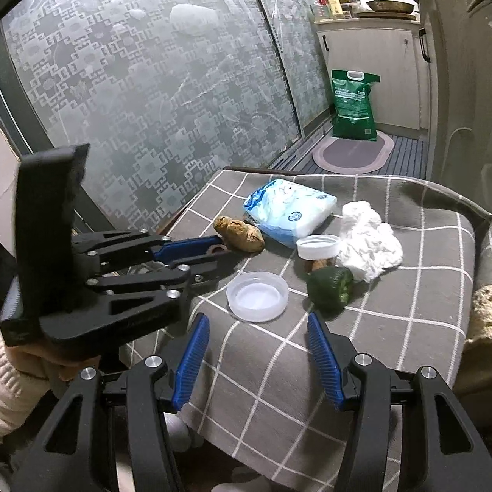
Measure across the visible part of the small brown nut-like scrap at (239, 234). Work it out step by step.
Real span ≈ 4.7 cm
Opposite edges: (213, 223), (264, 245)
Span in the image = sqrt((264 - 213)^2 + (245 - 223)^2) = 56 px
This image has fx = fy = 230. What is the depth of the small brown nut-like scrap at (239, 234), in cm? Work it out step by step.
Depth = focal length * real span / span in the image = 230 * 4.7 / 56 = 19.3 cm
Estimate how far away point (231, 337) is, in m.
0.132
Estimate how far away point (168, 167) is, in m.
0.572
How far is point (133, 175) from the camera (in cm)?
49.8
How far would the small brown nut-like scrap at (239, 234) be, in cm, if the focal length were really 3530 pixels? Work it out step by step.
Depth = focal length * real span / span in the image = 3530 * 4.7 / 56 = 296.3 cm
